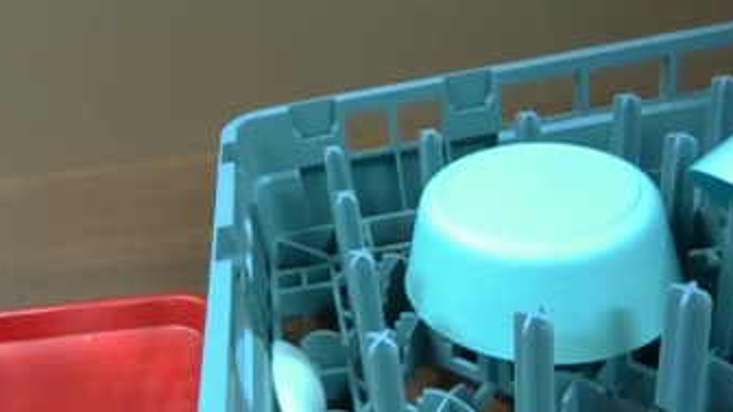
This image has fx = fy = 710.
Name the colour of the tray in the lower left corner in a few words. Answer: Bright red
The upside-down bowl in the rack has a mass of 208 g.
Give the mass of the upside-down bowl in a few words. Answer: 208 g
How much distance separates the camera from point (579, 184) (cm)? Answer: 32 cm
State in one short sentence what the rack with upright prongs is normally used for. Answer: It is used to hold dishes while they dry or are washed.
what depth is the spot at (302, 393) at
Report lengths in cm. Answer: 31 cm
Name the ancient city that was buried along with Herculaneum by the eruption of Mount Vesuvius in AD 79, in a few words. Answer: Pompeii
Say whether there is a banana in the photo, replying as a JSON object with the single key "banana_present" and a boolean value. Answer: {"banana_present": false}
